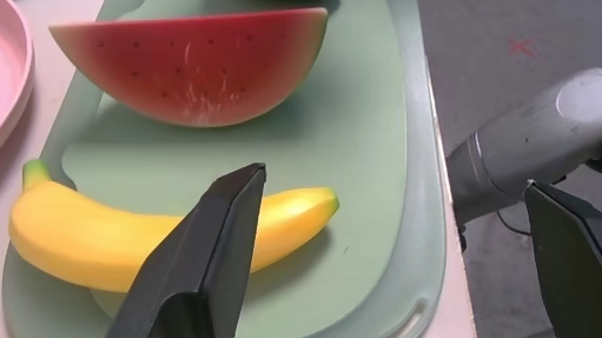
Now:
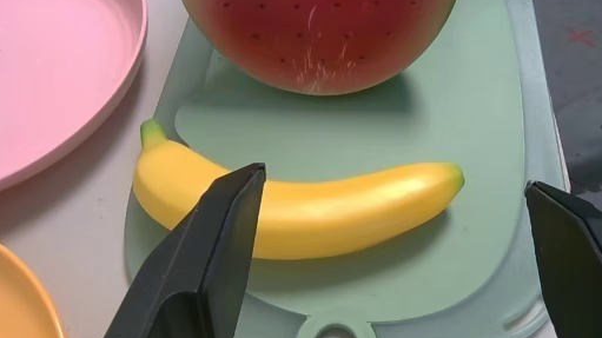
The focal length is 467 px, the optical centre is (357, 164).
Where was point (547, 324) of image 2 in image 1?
[423, 336]
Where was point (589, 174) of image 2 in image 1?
[516, 186]
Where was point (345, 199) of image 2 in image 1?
hidden
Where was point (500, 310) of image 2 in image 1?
[376, 327]
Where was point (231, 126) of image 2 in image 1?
[121, 161]
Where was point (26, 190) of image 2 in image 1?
out of view
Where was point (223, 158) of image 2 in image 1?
[107, 197]
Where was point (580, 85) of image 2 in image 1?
[522, 95]
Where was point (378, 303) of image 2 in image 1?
[258, 328]
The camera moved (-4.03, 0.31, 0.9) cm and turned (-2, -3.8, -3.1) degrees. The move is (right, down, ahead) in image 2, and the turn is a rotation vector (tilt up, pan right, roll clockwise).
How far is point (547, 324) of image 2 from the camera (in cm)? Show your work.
In image 1: (423, 336)
Lens distortion: small
Corrected for the turn = (423, 336) rotated by (2, 3.8, 3.1) degrees = (445, 324)
Parallax in x = 445 - 547 = -102 px
Pixels from centre = 445 - 357 = 88 px
Depth = (focal length * move right - pixels from centre * move ahead) / parallax = (467 * (-4.03) - 88 * 0.9) / (-102) = (-1882.01 - 79.2) / (-102) = -1961.21 / (-102) = 19.2 cm
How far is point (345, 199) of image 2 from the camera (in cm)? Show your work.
In image 1: hidden, so can't triangulate
Depth by eye ~ 18.8 cm
